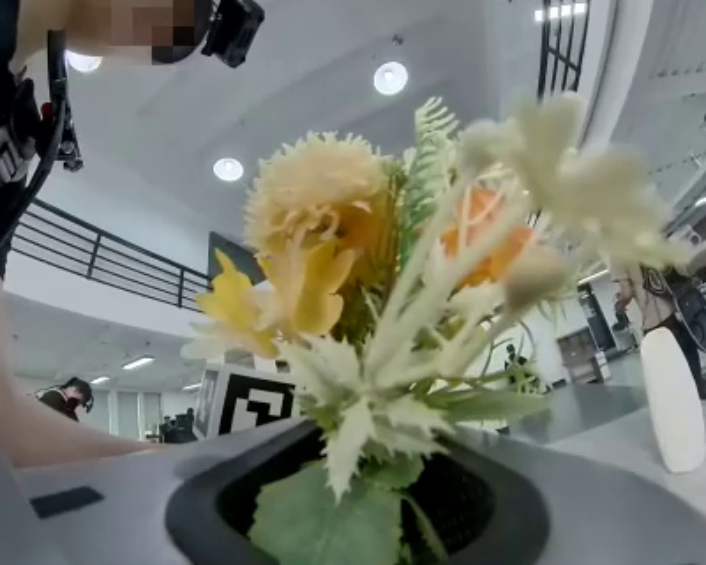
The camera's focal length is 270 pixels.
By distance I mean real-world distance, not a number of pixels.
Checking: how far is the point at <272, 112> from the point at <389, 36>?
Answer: 232.8 cm
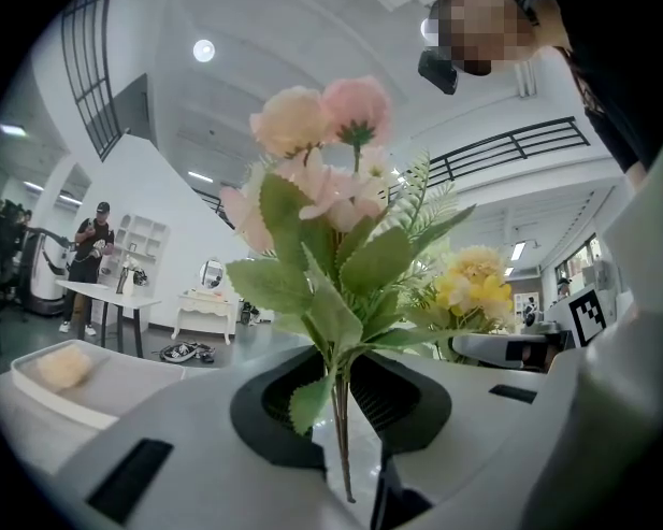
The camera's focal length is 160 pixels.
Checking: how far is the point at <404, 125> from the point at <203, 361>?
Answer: 559.8 cm
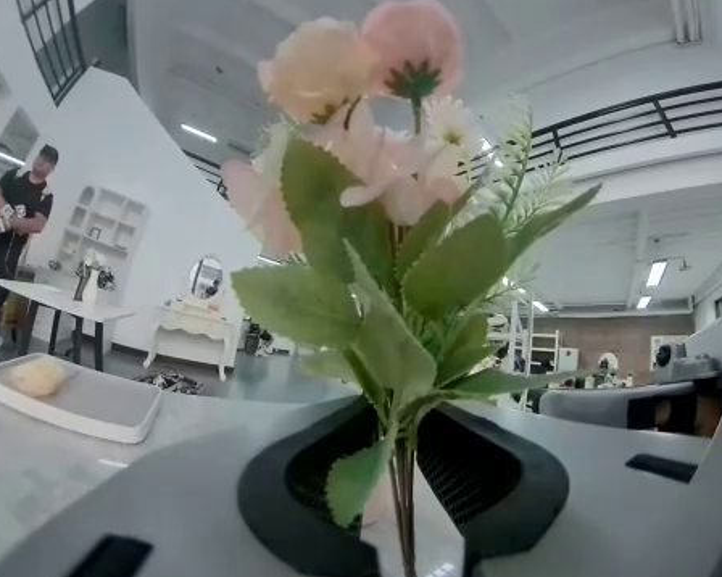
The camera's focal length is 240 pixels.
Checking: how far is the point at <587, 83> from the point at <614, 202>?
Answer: 219.9 cm
